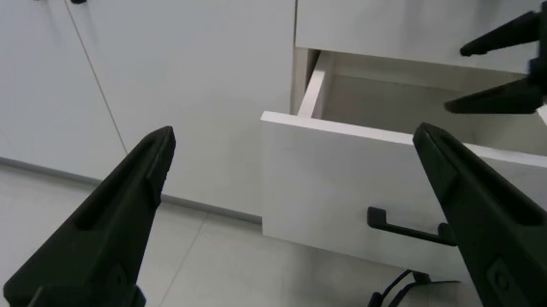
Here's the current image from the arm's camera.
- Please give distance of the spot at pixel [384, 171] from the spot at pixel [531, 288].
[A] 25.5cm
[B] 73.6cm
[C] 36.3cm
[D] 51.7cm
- A
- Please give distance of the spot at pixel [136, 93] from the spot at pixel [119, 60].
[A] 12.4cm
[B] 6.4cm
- B
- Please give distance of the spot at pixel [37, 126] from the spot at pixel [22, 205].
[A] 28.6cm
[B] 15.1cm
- A
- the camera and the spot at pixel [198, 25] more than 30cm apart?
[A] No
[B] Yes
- B
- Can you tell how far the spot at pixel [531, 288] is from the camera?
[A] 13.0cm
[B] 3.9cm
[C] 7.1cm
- C
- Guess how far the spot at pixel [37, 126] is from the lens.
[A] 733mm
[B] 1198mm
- A
